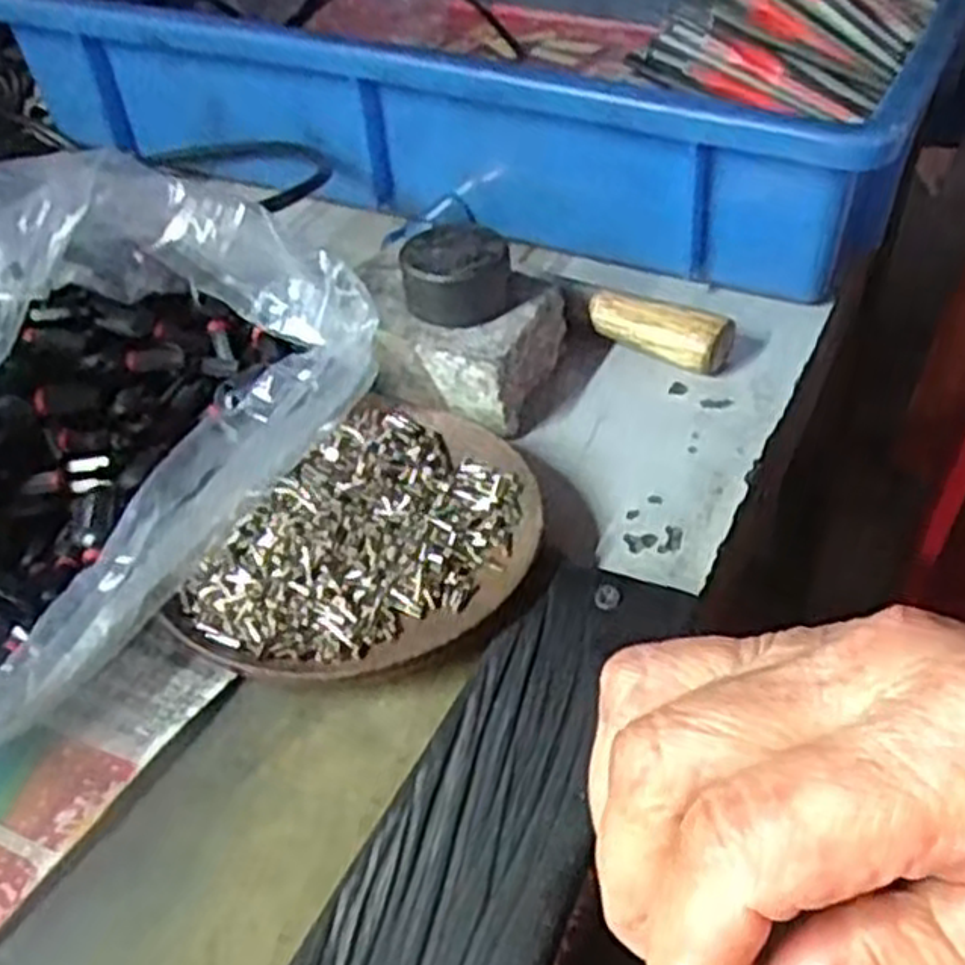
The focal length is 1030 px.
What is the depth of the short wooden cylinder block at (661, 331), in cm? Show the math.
Opposite edges: (586, 311), (732, 350)
Actual span ≈ 5.7 cm
Apparent span = √((732 - 586)² + (350 - 311)²) = 151 px
Depth = focal length × actual span / apparent span = 1030 × 5.7 / 151 = 38.9 cm
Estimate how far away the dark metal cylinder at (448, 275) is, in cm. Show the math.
Opposite edges: (400, 273), (511, 273)
Actual span ≈ 3.9 cm
Apparent span = 511 - 400 = 111 px
Depth = focal length × actual span / apparent span = 1030 × 3.9 / 111 = 36.2 cm
